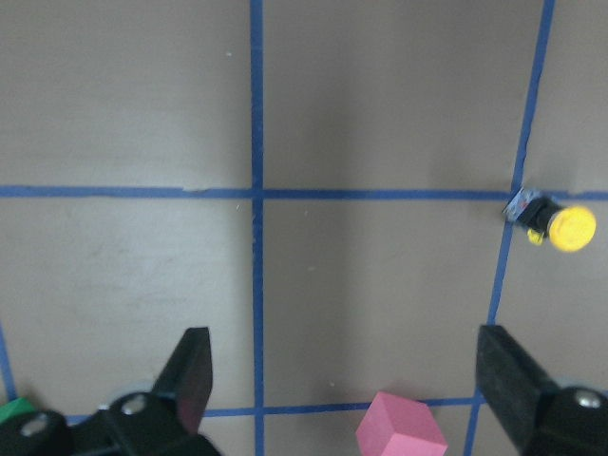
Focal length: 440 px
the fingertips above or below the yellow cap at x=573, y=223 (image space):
Below
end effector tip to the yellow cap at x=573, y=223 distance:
276 millimeters
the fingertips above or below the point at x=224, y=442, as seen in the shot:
Above
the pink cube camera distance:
429 millimeters
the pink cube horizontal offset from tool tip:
Right by 66 millimeters
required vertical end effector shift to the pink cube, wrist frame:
Down by 207 millimeters
